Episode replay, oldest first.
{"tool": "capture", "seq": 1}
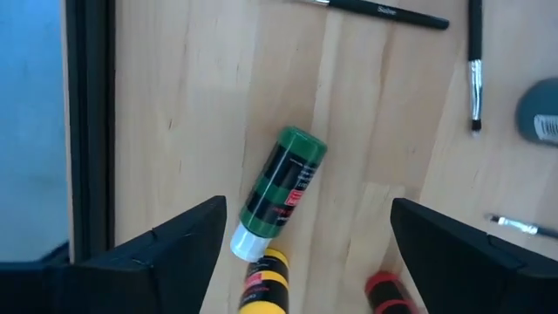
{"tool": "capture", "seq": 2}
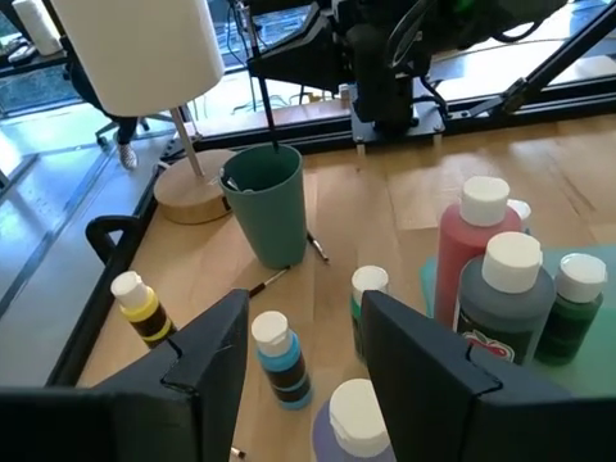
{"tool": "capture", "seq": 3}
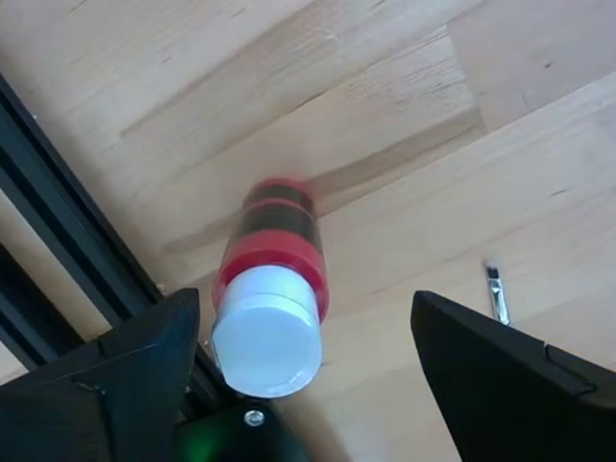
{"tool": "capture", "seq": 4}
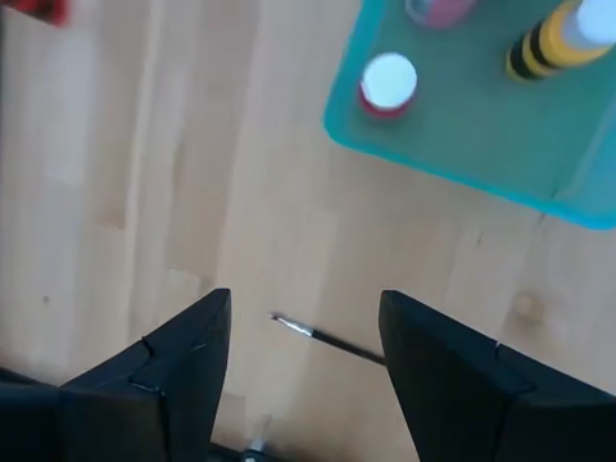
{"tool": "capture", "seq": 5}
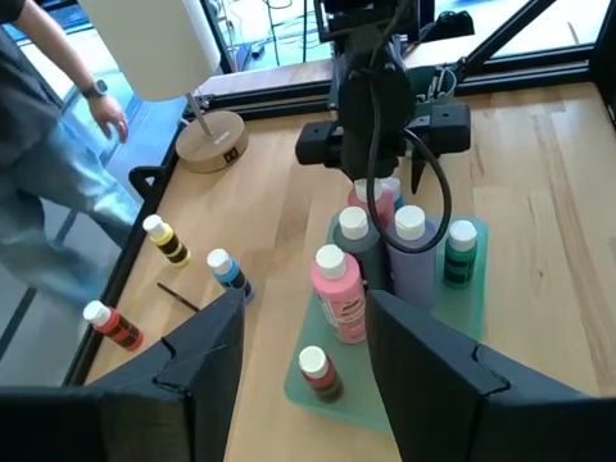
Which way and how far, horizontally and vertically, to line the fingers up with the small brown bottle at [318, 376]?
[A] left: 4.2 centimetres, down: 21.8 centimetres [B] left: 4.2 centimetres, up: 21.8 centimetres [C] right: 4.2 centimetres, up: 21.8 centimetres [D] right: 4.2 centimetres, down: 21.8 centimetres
[D] right: 4.2 centimetres, down: 21.8 centimetres

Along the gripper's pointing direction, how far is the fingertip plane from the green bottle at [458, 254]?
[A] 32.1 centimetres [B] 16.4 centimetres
[A] 32.1 centimetres

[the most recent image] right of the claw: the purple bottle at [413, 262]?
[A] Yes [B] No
[A] Yes

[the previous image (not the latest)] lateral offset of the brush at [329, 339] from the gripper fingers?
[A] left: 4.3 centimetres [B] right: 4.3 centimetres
[B] right: 4.3 centimetres

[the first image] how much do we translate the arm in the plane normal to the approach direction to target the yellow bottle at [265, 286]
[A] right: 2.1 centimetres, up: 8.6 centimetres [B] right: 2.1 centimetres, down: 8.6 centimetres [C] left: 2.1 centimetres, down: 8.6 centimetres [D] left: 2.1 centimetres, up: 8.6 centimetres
[C] left: 2.1 centimetres, down: 8.6 centimetres

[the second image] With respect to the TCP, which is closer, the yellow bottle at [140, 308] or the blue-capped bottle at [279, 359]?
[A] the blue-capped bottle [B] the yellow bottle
[A] the blue-capped bottle

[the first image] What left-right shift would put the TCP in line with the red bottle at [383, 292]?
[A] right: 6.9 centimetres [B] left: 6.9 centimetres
[A] right: 6.9 centimetres

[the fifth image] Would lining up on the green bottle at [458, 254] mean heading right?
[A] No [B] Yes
[B] Yes

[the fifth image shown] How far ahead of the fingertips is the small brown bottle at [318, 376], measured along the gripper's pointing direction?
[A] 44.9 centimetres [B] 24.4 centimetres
[B] 24.4 centimetres

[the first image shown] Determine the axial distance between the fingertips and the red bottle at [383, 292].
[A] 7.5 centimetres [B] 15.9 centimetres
[A] 7.5 centimetres

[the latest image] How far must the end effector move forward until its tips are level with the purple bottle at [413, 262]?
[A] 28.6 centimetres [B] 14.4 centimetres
[A] 28.6 centimetres

